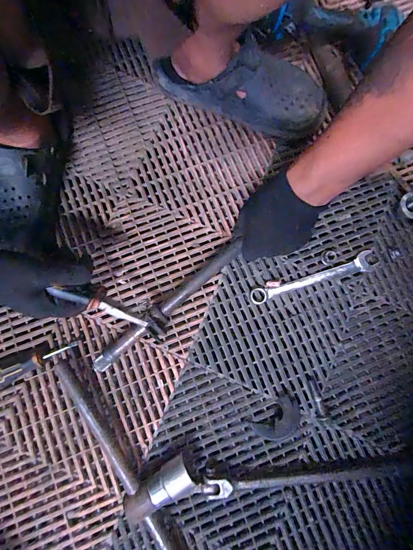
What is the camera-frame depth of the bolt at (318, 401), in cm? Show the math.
Opposite edges: (310, 377), (326, 420)
Physical size across the line of sight ≈ 6.5 cm
Size in the image = √((326 − 310)² + (420 − 377)²) = 46 px
Focal length ≈ 290 px
Depth = focal length × physical size ÷ size in the image = 290 × 6.5 ÷ 46 = 41.0 cm
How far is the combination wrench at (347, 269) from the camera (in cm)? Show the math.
Opposite edges: (250, 301), (377, 257)
Physical size across the line of sight ≈ 20.8 cm
Size in the image = √((377 − 250)² + (301 − 257)²) = 134 px
Depth = focal length × physical size ÷ size in the image = 290 × 20.8 ÷ 134 = 45.0 cm
